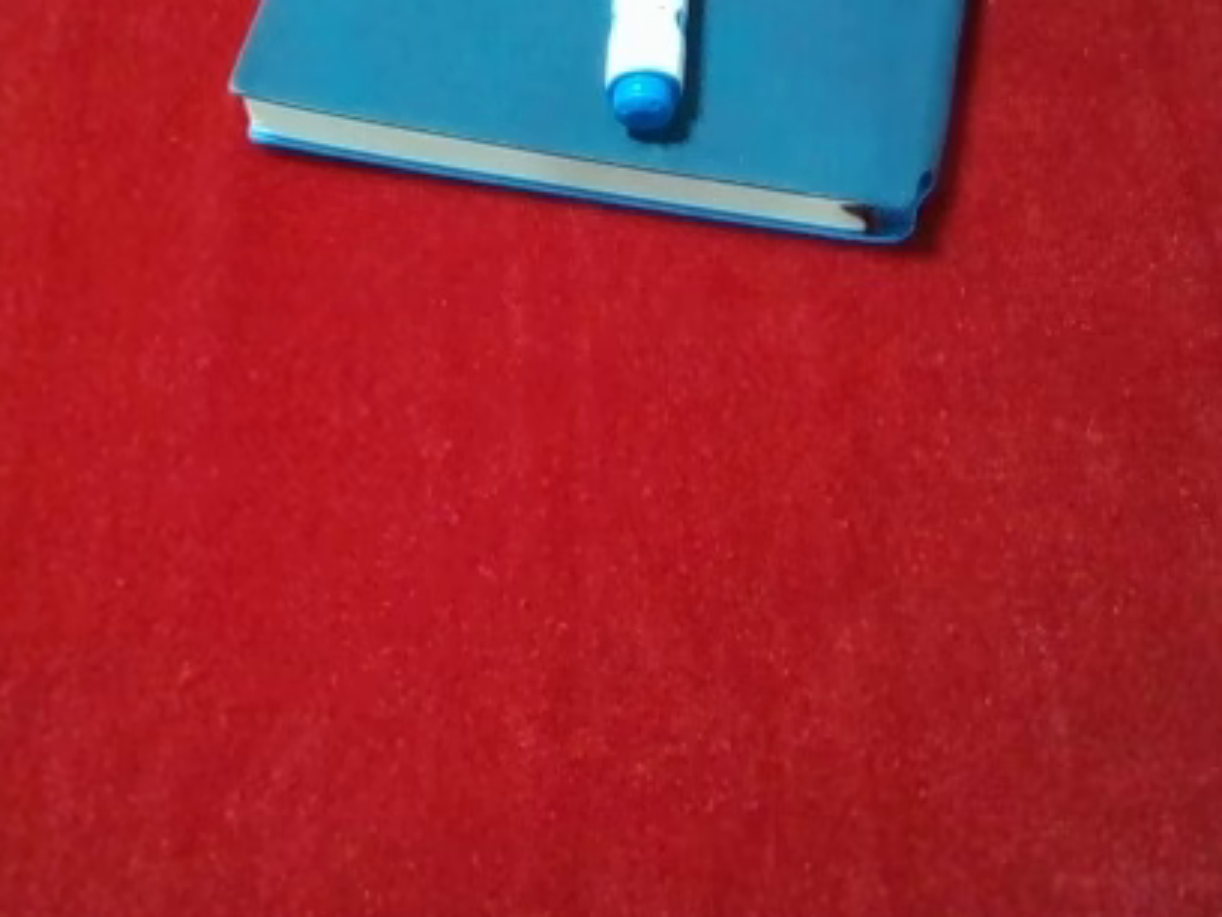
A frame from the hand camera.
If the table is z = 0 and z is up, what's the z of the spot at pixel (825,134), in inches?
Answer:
0.6 inches
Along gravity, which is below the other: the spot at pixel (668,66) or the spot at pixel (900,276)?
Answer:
the spot at pixel (900,276)
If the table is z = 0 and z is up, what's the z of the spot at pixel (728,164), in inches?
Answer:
0.6 inches
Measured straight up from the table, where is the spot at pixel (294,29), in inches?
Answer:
0.8 inches
